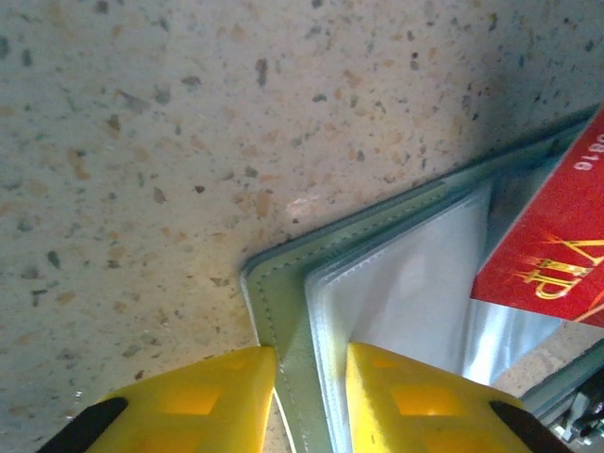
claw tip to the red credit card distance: 2.6 inches
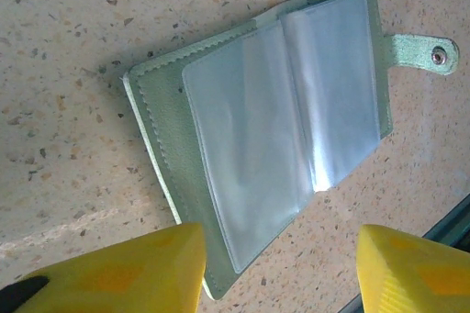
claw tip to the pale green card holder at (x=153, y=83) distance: 2.6 inches
